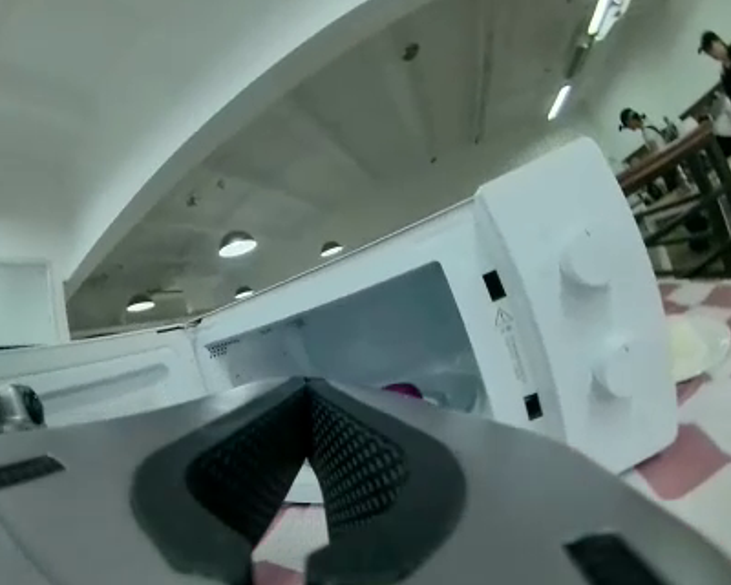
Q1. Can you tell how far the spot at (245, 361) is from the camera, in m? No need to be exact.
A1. Around 0.36 metres.

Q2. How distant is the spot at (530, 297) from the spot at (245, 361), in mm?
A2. I'd say 344 millimetres.

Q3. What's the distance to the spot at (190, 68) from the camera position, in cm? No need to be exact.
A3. Estimated at 119 centimetres.

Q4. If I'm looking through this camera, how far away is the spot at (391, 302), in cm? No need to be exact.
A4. About 50 centimetres.

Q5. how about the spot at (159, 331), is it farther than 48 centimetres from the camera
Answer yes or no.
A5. No.

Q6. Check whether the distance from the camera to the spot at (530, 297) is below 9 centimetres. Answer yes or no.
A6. No.

